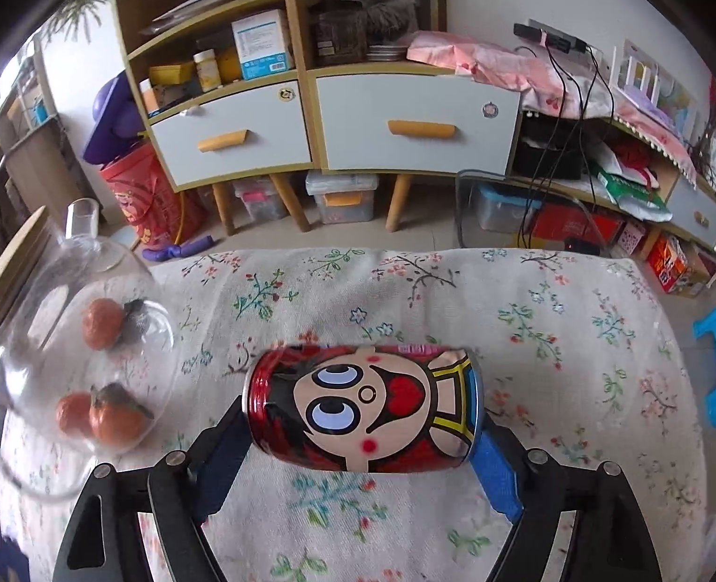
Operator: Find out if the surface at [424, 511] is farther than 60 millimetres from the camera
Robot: yes
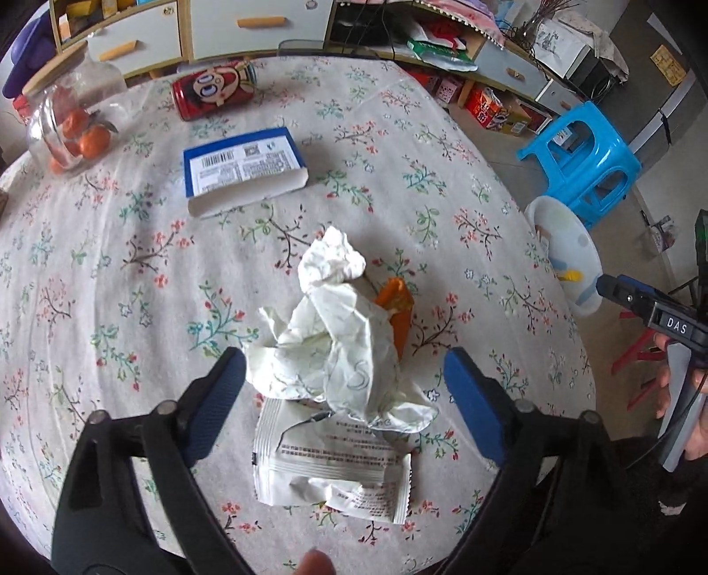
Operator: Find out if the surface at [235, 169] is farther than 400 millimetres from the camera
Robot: no
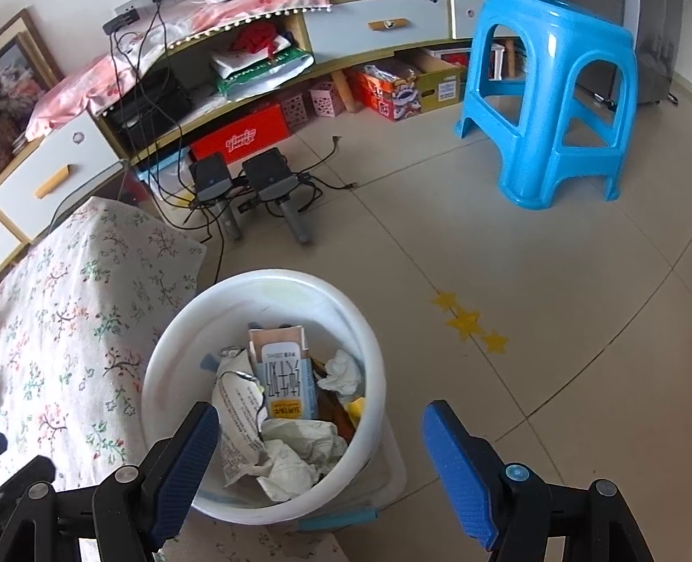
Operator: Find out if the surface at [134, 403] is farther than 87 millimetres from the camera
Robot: yes
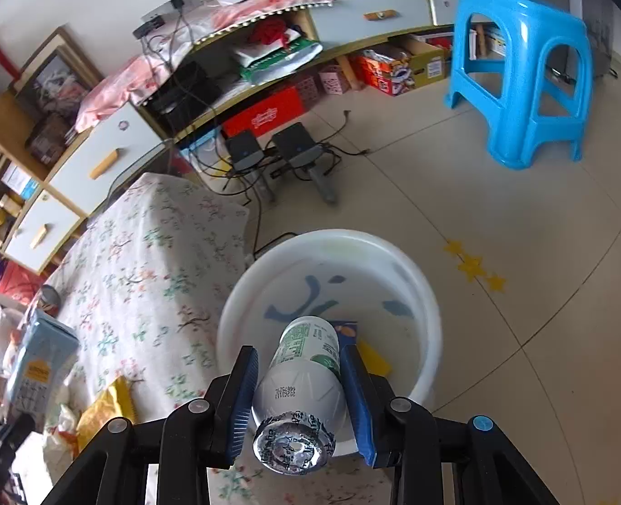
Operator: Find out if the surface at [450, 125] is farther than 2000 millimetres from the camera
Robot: no
